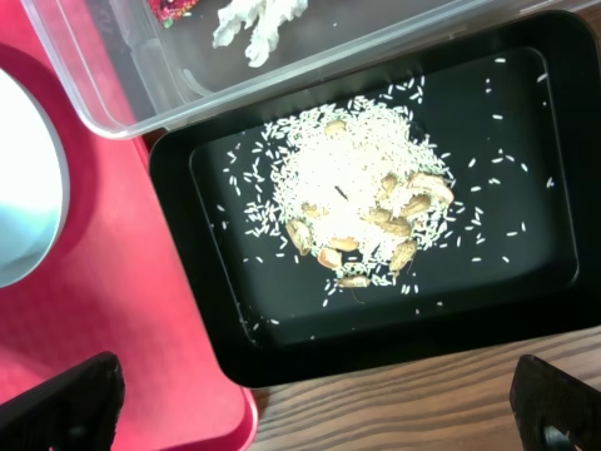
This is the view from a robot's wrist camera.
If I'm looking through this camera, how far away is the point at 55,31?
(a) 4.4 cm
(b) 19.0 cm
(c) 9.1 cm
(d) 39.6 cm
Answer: b
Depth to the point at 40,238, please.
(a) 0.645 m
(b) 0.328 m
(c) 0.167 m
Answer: b
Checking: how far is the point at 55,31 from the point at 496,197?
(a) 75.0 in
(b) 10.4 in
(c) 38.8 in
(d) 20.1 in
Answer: b
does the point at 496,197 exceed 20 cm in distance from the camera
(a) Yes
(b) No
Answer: a
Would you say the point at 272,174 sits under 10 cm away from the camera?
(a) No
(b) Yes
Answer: a
